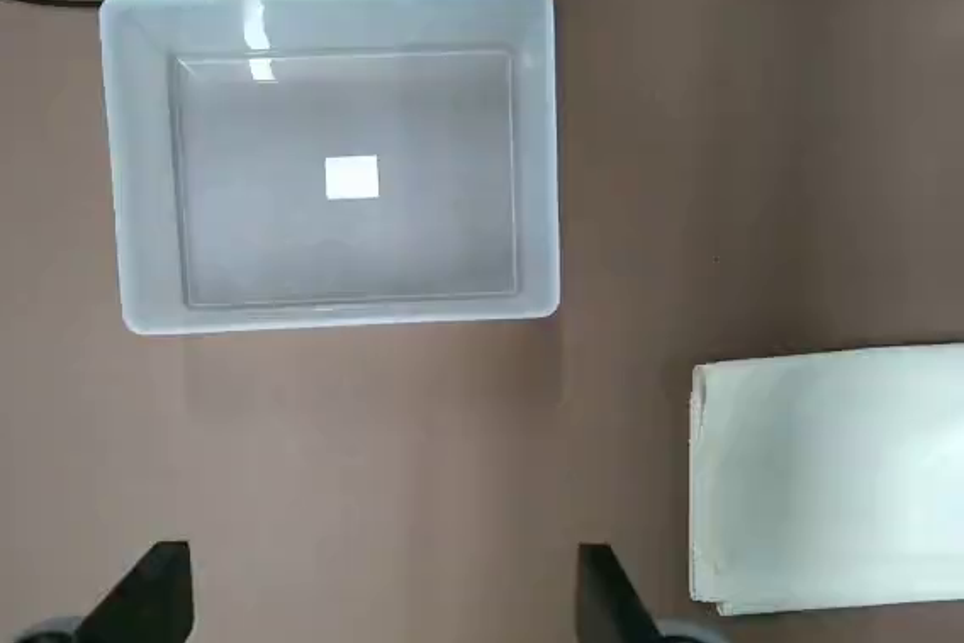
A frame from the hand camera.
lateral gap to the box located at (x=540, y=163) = 9.0 cm right
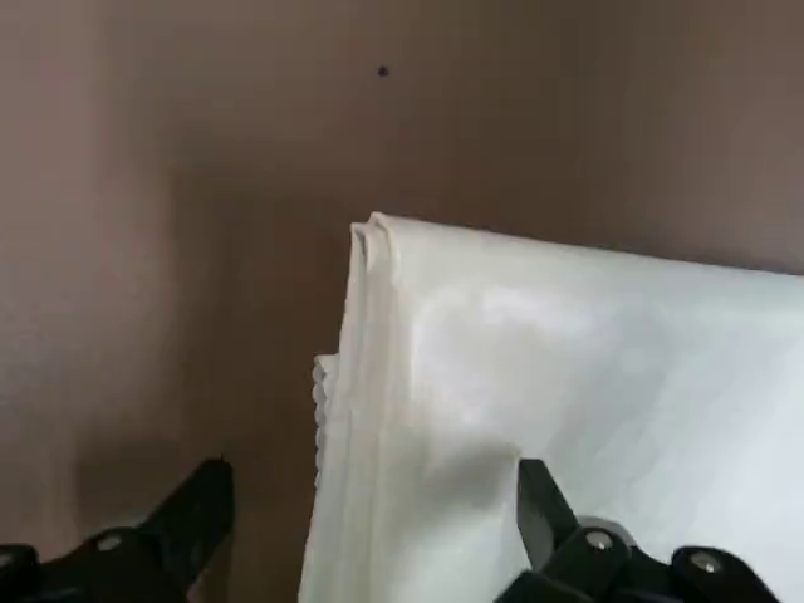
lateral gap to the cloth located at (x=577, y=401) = 6.7 cm right
